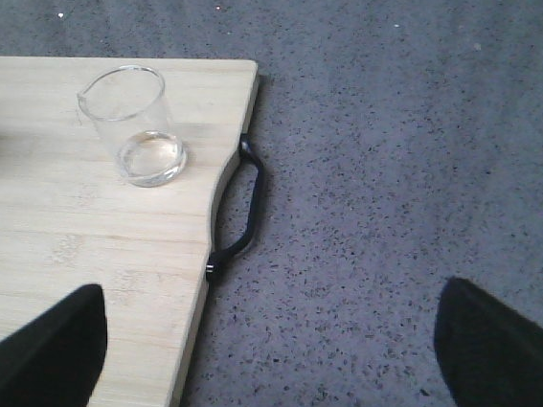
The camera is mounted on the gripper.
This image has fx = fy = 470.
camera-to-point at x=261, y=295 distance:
27 centimeters
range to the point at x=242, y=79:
36 centimeters
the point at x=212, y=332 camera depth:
26 centimeters
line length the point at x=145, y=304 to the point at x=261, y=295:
6 centimeters
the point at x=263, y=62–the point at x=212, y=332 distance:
24 centimeters
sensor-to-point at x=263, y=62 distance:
40 centimeters
